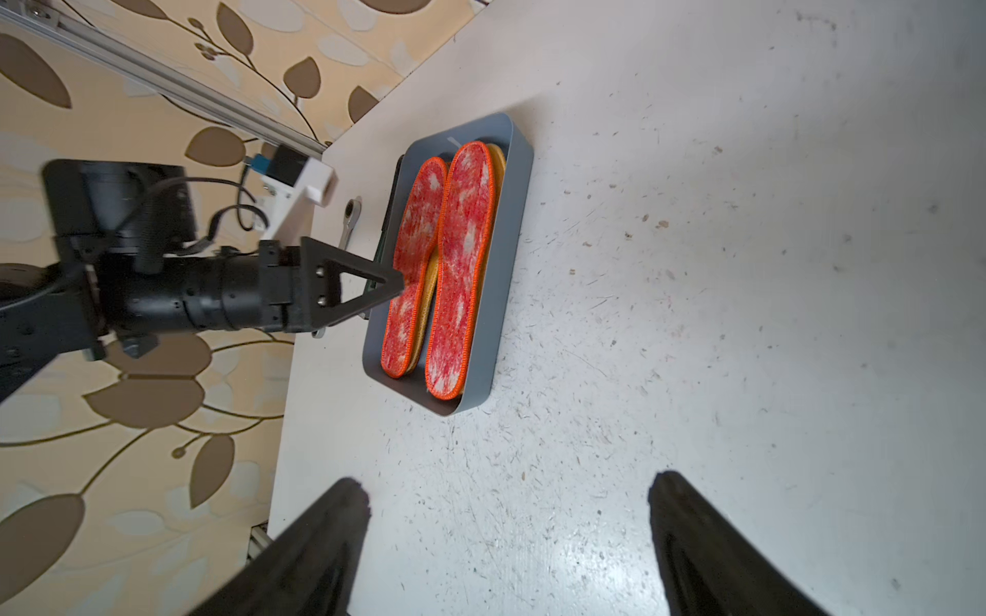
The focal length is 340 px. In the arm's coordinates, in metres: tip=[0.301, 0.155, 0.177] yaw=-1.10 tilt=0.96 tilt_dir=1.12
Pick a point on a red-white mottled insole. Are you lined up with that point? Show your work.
Red-white mottled insole: at (419, 223)
Spot straight below the gripper: (675, 441)
Error right in the image ≈ -0.238 m
Error up in the image ≈ 0.202 m
Image right, in the arm's axes = (cos(yaw), sin(yaw)) = (cos(-1.10), sin(-1.10)) = (0.454, -0.891)
Image up, in the arm's axes = (-sin(yaw), cos(yaw)) = (0.891, 0.454)
Move = error right × image right + error up × image up = -0.238 × (0.454, -0.891) + 0.202 × (0.891, 0.454) = (0.072, 0.304) m
Target = tip + move = (0.301, 0.155) + (0.072, 0.304) = (0.373, 0.459) m
Length of the move = √(0.072² + 0.304²) = 0.312 m
Lined up (within 0.02 m)? 0.312 ≥ 0.02, so no
